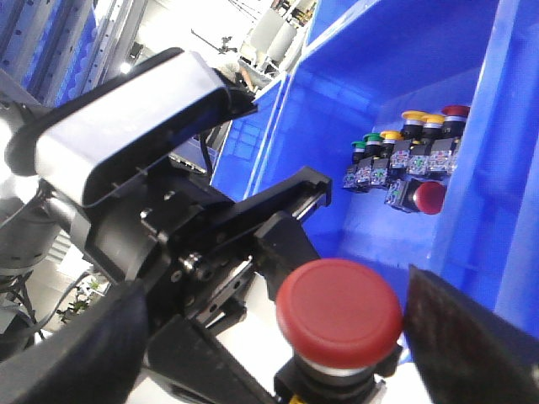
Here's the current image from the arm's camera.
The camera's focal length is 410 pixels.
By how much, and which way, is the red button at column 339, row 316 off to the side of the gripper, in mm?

18 millimeters right

